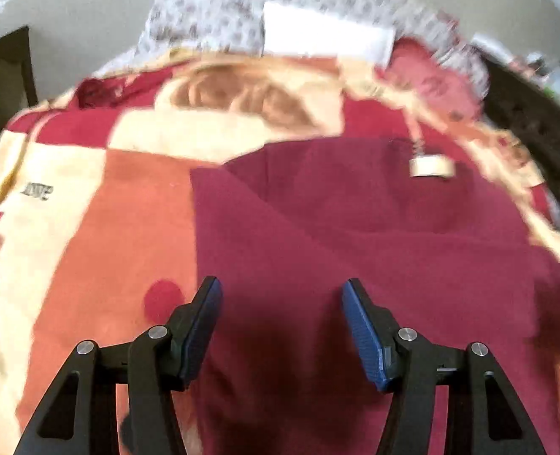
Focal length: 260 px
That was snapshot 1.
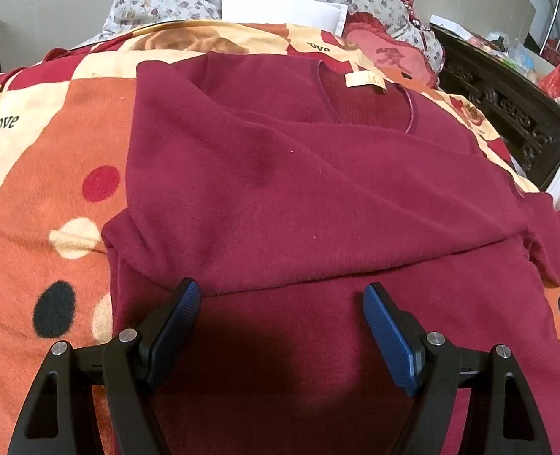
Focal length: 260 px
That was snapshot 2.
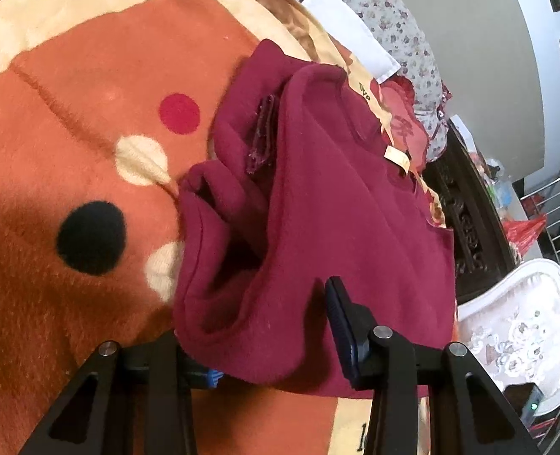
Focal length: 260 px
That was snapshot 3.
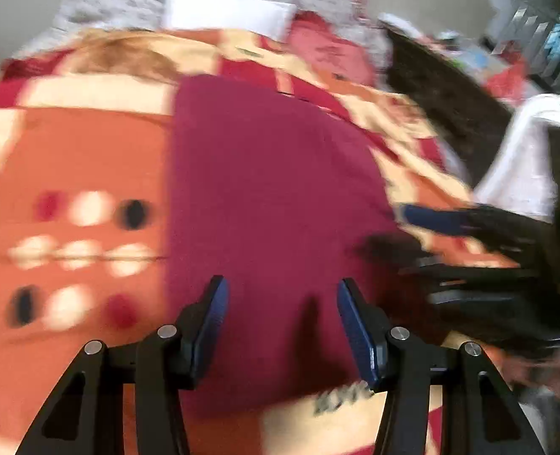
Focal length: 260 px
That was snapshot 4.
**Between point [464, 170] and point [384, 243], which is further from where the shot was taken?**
point [464, 170]

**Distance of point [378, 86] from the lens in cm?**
roughly 85.2 centimetres

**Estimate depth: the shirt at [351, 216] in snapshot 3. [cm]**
roughly 17.4 centimetres

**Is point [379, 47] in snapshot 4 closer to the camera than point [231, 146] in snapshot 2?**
no

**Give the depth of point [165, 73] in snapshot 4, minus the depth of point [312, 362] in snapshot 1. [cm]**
19.3 centimetres

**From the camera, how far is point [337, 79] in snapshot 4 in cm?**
roughly 55.4 centimetres

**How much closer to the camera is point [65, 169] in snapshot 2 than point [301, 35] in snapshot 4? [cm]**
58.8 centimetres

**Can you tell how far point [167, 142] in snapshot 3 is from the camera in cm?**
roughly 11.8 centimetres

